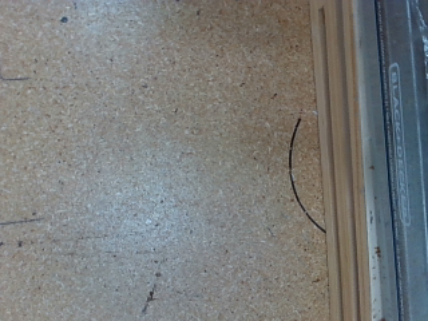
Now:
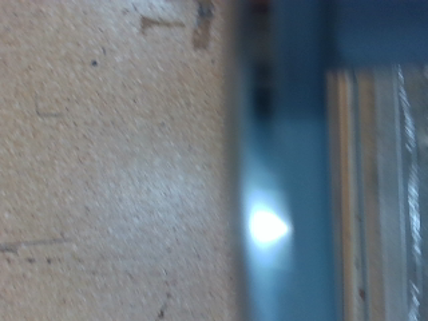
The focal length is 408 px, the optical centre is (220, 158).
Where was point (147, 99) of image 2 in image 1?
[126, 58]
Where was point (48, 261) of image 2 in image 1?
[19, 244]
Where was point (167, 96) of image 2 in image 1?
[148, 54]
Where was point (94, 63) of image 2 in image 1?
[64, 19]
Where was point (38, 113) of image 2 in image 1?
[1, 77]
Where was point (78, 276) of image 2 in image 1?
[55, 259]
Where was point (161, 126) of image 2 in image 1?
[142, 87]
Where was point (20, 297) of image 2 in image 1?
out of view
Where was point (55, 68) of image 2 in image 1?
[20, 25]
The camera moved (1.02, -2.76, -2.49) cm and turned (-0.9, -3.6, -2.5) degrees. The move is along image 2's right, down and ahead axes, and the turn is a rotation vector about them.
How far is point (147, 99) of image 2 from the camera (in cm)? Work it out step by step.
In image 1: (126, 58)
Lens distortion: small
Corrected for the turn = (126, 58) rotated by (0.9, 3.6, 2.5) degrees = (157, 49)
Shift in y = 49 - 99 = -50 px
Pixels from centre = 49 - 158 = -109 px
Depth = (focal length * move down - pixels from centre * move ahead) / shift = (408 * (-2.76) - (-109) * (-2.49)) / (-50) = (-1126.08 - 271.41) / (-50) = -1397.49 / (-50) = 27.9 cm
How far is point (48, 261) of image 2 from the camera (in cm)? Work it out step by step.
In image 1: (19, 244)
Lens distortion: small
Corrected for the turn = (19, 244) rotated by (0.9, 3.6, 2.5) degrees = (47, 227)
Shift in y = 227 - 261 = -34 px
Pixels from centre = 227 - 158 = 69 px
Depth = (focal length * move down - pixels from centre * move ahead) / shift = (408 * (-2.76) - 69 * (-2.49)) / (-34) = (-1126.08 - (-171.81)) / (-34) = -954.27 / (-34) = 28.1 cm
